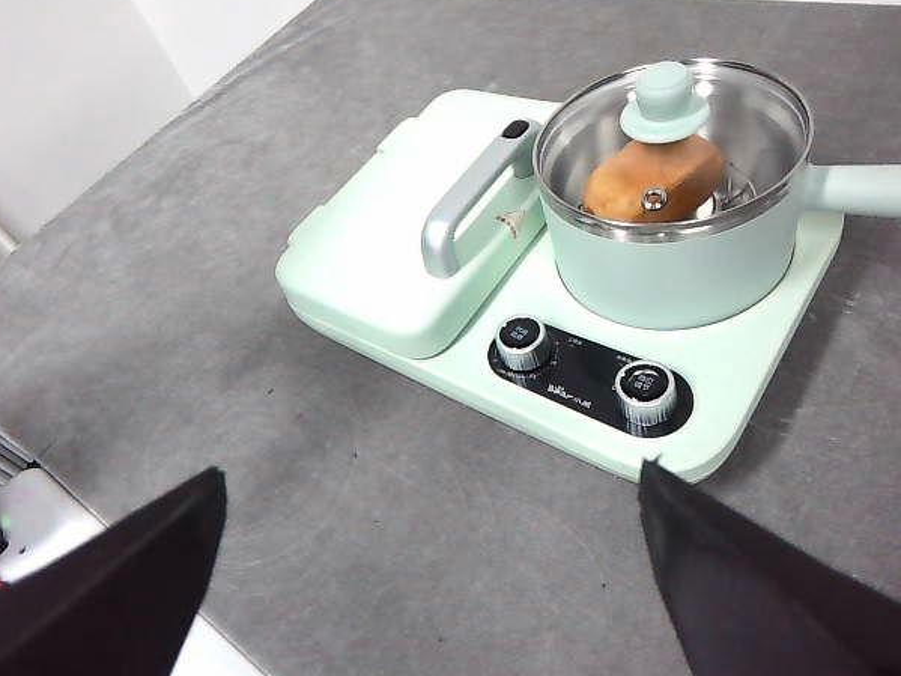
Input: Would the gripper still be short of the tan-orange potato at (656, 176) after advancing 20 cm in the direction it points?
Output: Yes
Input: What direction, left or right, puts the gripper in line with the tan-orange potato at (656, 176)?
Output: right
